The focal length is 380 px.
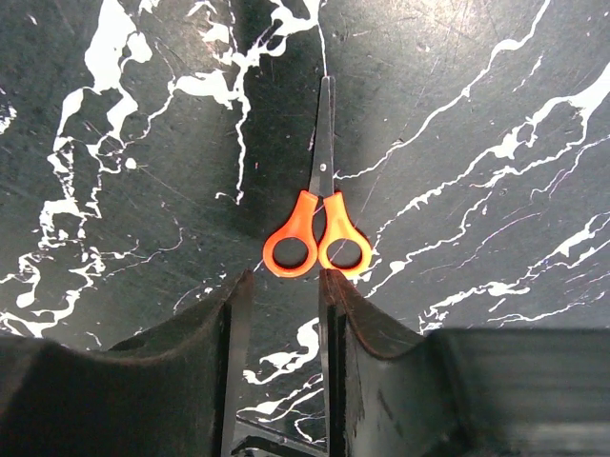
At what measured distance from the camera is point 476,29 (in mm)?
114

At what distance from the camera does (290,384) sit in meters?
0.245

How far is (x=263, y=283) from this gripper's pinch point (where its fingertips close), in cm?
3.9

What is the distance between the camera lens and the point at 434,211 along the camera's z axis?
0.517 feet

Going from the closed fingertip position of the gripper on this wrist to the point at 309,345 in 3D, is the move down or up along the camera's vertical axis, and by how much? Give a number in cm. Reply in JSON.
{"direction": "down", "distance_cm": 4.9}

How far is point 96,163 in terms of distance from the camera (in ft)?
0.469

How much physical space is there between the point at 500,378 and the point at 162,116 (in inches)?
5.18

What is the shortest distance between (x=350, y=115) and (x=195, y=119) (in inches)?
2.15

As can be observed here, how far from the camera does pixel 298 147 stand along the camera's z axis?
139 mm

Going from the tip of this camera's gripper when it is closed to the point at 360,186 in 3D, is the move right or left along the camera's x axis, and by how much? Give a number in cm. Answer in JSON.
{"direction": "right", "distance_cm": 3.0}

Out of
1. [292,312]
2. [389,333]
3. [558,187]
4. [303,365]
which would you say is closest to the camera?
[389,333]

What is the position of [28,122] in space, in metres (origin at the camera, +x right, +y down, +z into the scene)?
(-0.099, -0.039, 0.133)

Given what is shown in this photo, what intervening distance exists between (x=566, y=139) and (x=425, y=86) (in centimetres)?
6.0

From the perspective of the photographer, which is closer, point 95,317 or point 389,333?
point 389,333

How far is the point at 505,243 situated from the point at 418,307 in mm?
55

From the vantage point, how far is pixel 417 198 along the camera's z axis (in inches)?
6.04

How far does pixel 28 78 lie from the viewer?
12.3cm

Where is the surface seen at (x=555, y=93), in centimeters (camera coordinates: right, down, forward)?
(8.5, -4.7, 12.7)

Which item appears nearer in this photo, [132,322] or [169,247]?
[169,247]

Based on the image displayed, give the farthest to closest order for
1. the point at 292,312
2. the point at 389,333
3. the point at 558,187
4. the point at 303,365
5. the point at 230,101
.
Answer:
the point at 303,365 → the point at 292,312 → the point at 558,187 → the point at 230,101 → the point at 389,333

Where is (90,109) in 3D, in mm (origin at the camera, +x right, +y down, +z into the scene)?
(-75, -43, 130)

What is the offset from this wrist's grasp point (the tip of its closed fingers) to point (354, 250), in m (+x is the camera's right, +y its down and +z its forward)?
(0.030, -0.008, 0.022)

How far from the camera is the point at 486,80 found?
0.124 meters

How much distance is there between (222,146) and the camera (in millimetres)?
139

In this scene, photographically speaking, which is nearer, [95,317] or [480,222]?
[480,222]

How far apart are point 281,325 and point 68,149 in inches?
5.11
